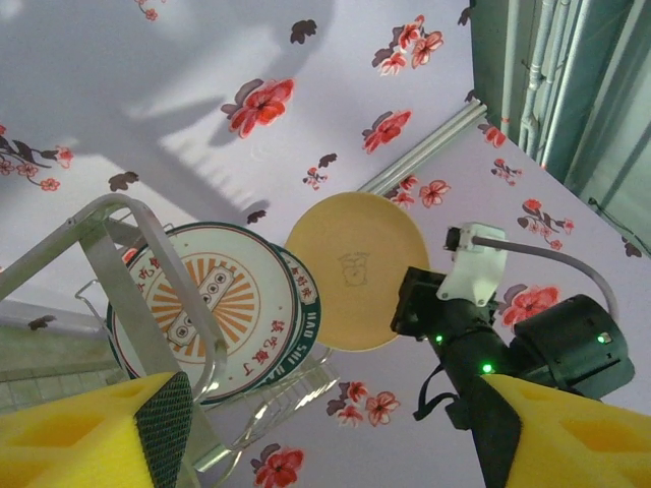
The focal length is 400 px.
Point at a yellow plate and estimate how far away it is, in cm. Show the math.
Location: (356, 241)
Edge pixels: (338, 195), (388, 341)
Apparent size = √((388 - 338)² + (341 - 195)²) = 154 px
True size ≈ 18.9 cm
Distance from the camera = focal length · true size / apparent size = 400 · 18.9 / 154 = 49.1 cm
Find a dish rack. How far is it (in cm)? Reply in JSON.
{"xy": [96, 238], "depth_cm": 36.8}
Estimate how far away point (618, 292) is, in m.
0.705
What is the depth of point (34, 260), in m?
0.359
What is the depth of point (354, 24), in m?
0.583
